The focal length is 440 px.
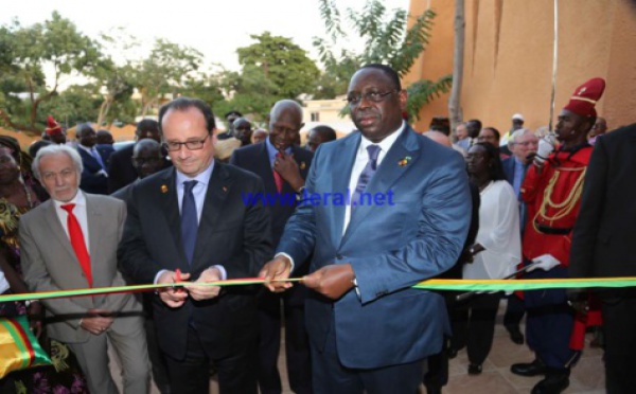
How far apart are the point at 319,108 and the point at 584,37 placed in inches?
1534

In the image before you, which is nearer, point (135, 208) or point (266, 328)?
point (135, 208)

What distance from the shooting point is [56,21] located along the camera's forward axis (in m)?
23.4

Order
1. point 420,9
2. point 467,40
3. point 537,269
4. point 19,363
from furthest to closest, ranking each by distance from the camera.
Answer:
point 420,9 > point 467,40 > point 537,269 > point 19,363

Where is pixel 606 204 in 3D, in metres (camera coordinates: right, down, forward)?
(1.73, 0.05, 2.66)

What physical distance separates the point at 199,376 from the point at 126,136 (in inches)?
1428

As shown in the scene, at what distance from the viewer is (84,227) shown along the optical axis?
2.86 meters

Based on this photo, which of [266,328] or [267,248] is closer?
[267,248]

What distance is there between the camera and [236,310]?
8.55 ft

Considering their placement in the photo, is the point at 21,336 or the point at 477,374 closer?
the point at 21,336

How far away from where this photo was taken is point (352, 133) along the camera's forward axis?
2.52m

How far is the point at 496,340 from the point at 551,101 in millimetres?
7077

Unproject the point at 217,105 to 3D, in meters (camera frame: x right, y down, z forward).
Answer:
(-7.81, -7.15, 34.59)

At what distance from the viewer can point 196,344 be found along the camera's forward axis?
2.54m

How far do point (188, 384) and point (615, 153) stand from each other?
2843 millimetres

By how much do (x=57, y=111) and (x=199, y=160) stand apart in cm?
2874

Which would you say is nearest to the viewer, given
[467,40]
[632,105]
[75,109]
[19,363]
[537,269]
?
[19,363]

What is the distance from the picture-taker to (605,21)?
7996 millimetres

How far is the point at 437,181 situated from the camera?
2064 millimetres

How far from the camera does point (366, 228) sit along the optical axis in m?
2.09

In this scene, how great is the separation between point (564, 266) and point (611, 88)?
5.78 meters

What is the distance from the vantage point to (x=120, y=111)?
31.1 m

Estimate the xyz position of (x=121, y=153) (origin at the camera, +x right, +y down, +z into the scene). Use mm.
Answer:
(-2313, -517, 5219)
